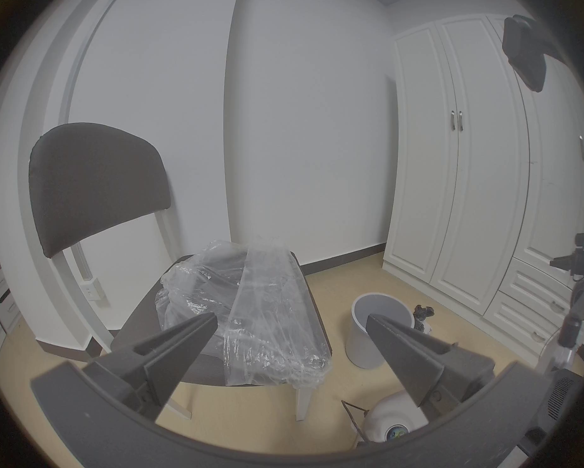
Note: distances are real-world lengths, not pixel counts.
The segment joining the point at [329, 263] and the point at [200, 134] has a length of 110.4 centimeters.
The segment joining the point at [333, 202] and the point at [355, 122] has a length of 57.8 centimeters.
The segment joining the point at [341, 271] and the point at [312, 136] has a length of 93.4 centimeters.
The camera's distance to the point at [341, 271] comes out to 117.7 centimeters.
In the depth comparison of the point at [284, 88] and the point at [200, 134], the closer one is the point at [200, 134].
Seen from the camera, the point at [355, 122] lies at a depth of 93.0 centimeters.
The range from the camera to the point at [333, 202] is 104.7 centimeters.
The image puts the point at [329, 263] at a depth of 120.1 centimeters.
